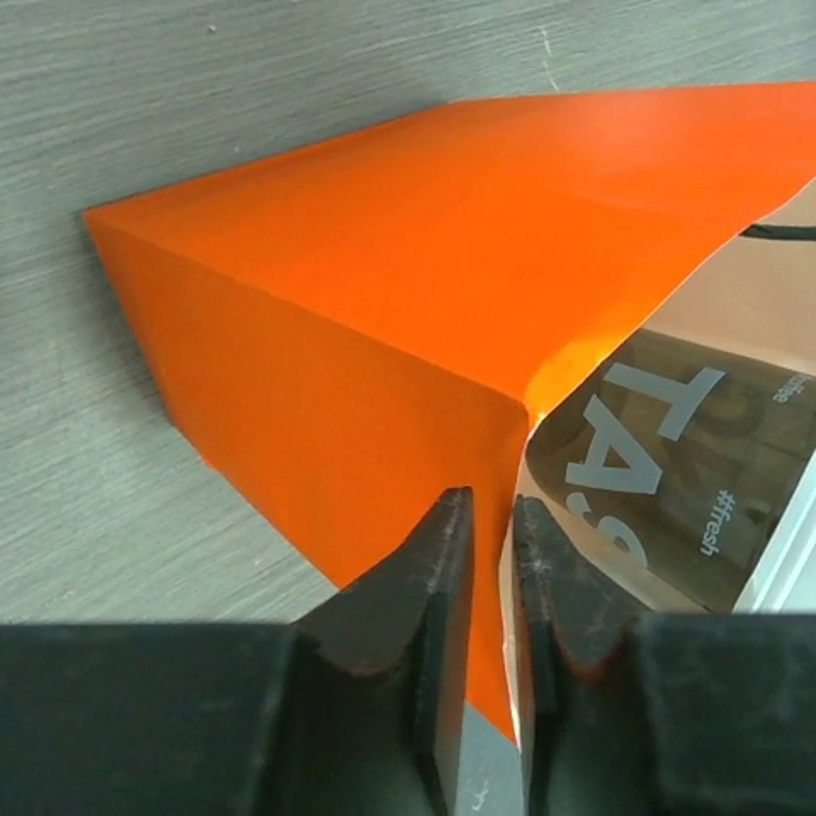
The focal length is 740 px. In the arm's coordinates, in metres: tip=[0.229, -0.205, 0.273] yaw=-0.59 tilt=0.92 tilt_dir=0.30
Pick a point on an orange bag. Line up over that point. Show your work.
Orange bag: at (383, 284)
Where the gripper would land: (361, 449)
Offset right in the image ≈ 0.007 m
Offset up in the image ≈ 0.042 m
Image right, in the arm's axes = (cos(yaw), sin(yaw)) = (cos(-0.59), sin(-0.59)) = (0.831, -0.556)
Image up, in the arm's axes = (-sin(yaw), cos(yaw)) = (0.556, 0.831)
Move = offset right * image right + offset up * image up = 0.007 * (0.831, -0.556) + 0.042 * (0.556, 0.831) = (0.029, 0.031) m
New position = tip + move = (0.229, -0.205) + (0.029, 0.031) = (0.258, -0.174) m
Distance to move = sqrt(0.029^2 + 0.031^2) = 0.042 m
Lined up already (within 0.02 m)? 0.042 >= 0.02, so no
